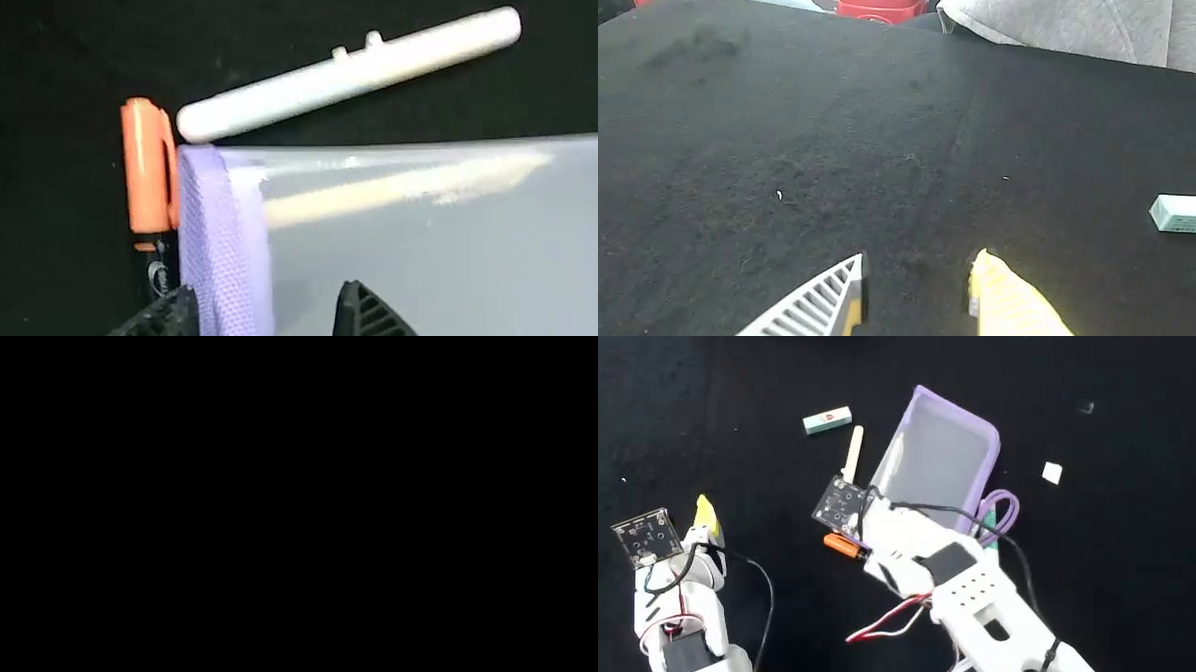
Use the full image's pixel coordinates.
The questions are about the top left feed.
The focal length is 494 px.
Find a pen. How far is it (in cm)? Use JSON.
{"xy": [346, 79], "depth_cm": 18.2}
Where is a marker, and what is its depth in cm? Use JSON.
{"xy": [146, 167], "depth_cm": 16.5}
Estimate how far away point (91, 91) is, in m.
0.17
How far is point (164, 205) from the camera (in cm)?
16.7
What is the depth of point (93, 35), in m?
0.17
